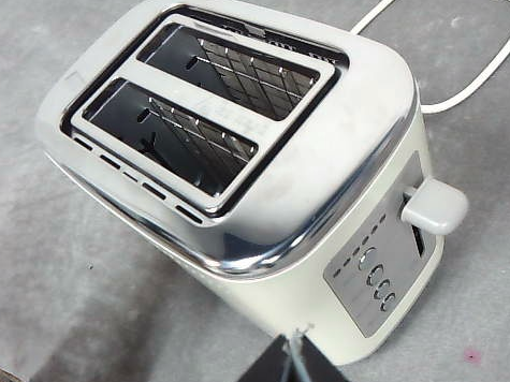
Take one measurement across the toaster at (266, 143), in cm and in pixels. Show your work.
True size ~ 28.9 cm
Endpoints: (112, 26), (434, 270)
Size in the image = sqrt((434 - 112)**2 + (270 - 26)**2) = 404 px
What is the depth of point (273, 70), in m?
0.294
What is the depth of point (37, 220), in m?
0.568
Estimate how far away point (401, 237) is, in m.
0.282
